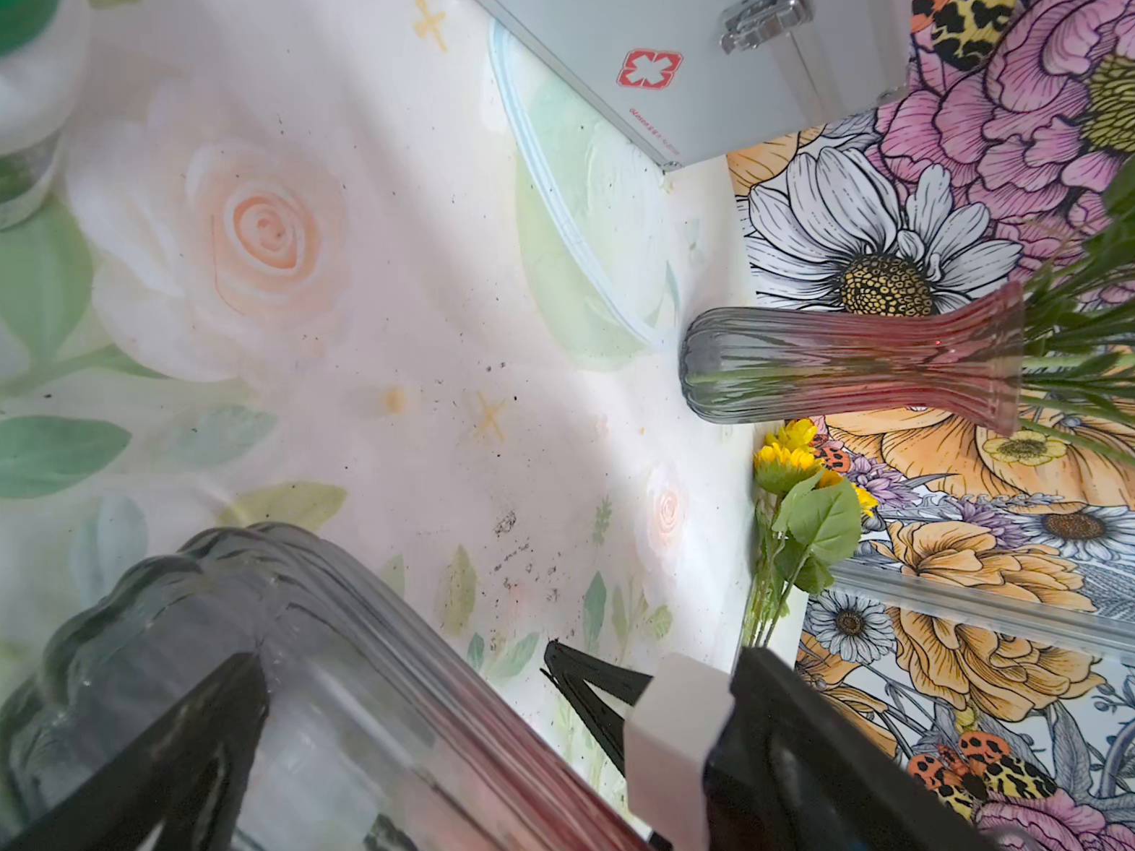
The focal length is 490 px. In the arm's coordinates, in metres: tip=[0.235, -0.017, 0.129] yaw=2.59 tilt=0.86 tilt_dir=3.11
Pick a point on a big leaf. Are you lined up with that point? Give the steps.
Big leaf: at (16, 459)
Going straight down, the gripper lands at: (270, 532)
Offset right in the image ≈ -0.065 m
Offset up in the image ≈ 0.034 m
Image right, in the arm's axes = (cos(yaw), sin(yaw)) = (cos(2.59), sin(2.59)) = (-0.852, 0.524)
Image up, in the arm's axes = (-sin(yaw), cos(yaw)) = (-0.524, -0.852)
Move = offset right × image right + offset up × image up = -0.065 × (-0.852, 0.524) + 0.034 × (-0.524, -0.852) = (0.038, -0.063) m
Target = tip + move = (0.235, -0.017) + (0.038, -0.063) = (0.273, -0.080) m
Length of the move = √(0.038² + (-0.063)²) = 0.074 m
Lined up (within 0.02 m)? 0.074 ≥ 0.02, so no
